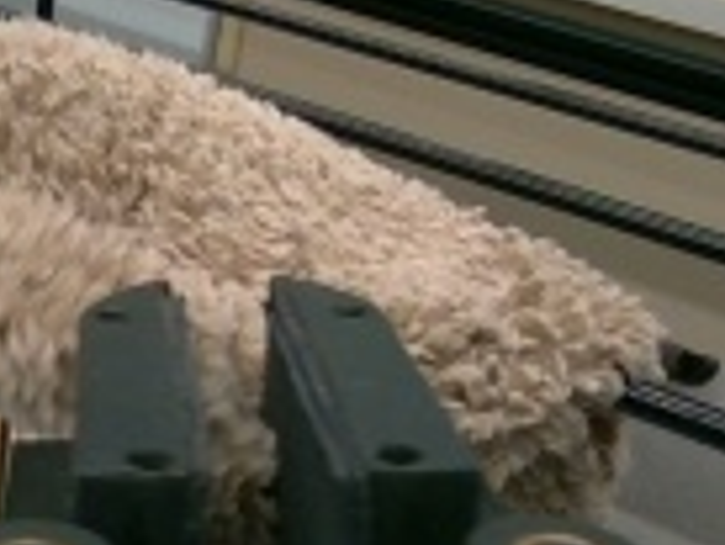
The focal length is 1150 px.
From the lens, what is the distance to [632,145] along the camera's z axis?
4.587 ft

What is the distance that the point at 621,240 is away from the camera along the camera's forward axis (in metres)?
1.441

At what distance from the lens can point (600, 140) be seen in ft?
4.628

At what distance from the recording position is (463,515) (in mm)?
76
